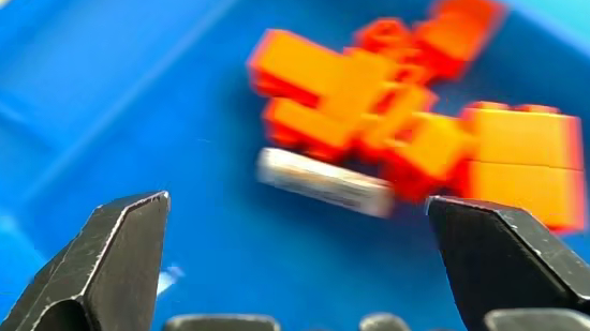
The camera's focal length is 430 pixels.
the small orange block at column 423, row 163_width = 0.02 meters.
real length of the small orange block at column 423, row 163 = 0.03 meters.
3D distance between the small orange block at column 423, row 163 and the battery at column 292, row 171 = 0.04 meters.
